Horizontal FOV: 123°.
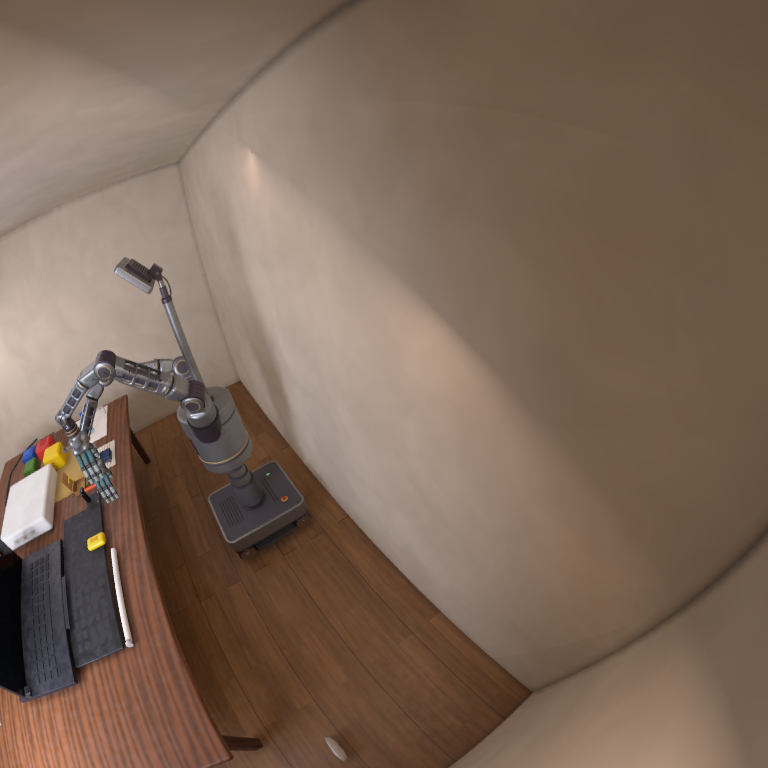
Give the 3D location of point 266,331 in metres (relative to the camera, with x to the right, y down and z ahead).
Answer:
(-0.750, -0.335, 2.194)

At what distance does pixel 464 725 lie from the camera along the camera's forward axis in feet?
4.12

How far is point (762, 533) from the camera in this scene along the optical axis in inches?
12.82

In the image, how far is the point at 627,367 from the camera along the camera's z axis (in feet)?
1.62

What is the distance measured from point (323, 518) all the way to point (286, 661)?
1116 mm

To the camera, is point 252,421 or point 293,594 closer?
point 293,594

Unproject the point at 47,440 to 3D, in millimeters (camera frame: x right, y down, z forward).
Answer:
(-2908, 488, 2107)

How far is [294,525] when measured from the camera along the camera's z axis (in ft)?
8.21

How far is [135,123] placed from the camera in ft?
3.37

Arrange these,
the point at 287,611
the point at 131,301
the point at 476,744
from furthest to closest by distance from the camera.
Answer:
the point at 131,301 > the point at 287,611 > the point at 476,744

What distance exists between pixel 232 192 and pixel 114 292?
2247mm

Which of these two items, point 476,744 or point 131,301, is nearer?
point 476,744

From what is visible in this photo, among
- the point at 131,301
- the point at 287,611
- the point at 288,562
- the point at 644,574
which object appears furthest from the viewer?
the point at 131,301

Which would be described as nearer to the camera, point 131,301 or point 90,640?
point 90,640

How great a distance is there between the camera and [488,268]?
25.73 inches

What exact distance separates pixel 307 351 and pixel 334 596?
1555 mm

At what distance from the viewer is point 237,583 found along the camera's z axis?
209.6 cm

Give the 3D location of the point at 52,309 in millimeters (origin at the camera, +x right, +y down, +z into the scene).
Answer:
(-3335, -749, 2464)

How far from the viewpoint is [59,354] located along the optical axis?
266.8 centimetres

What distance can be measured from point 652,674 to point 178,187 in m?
4.40

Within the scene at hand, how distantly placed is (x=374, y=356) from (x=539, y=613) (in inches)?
42.61

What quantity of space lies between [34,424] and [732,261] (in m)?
5.01

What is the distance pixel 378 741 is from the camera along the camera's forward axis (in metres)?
1.23
